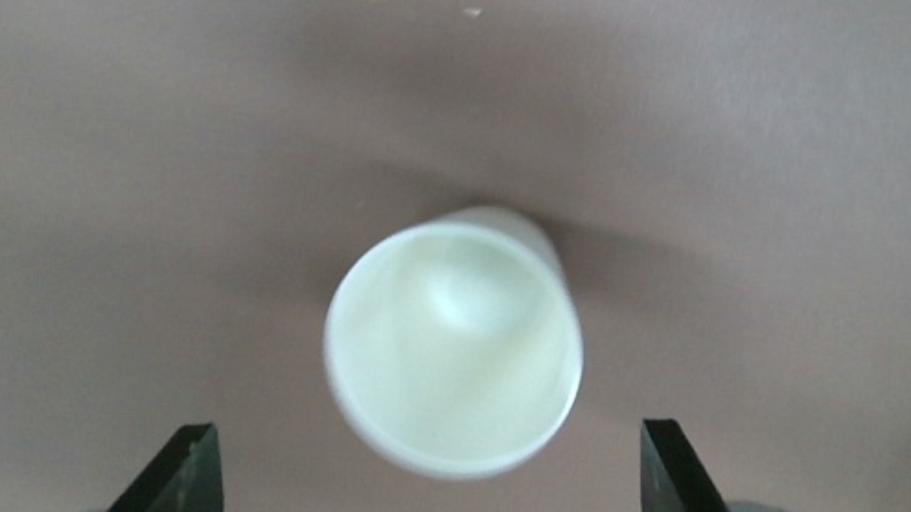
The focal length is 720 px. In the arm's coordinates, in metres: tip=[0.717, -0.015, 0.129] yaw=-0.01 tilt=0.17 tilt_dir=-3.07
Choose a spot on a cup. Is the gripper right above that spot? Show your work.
Cup: pixel (455, 343)
Where the gripper would land: (501, 280)
Gap right in the image: about -0.017 m
Gap up in the image: about -0.022 m
Image right, in the arm's axes = (cos(yaw), sin(yaw)) = (cos(-0.01), sin(-0.01)) = (1.000, -0.010)
Image up, in the arm's axes = (-sin(yaw), cos(yaw)) = (0.010, 1.000)
Move = gap right * image right + gap up * image up = -0.017 * (1.000, -0.010) + (-0.022) * (0.010, 1.000) = (-0.017, -0.022) m
New position = tip + move = (0.717, -0.015) + (-0.017, -0.022) = (0.700, -0.037) m
Length of the move = sqrt((-0.017)^2 + (-0.022)^2) = 0.028 m
Lined up (within 0.02 m)? 0.028 >= 0.02, so no
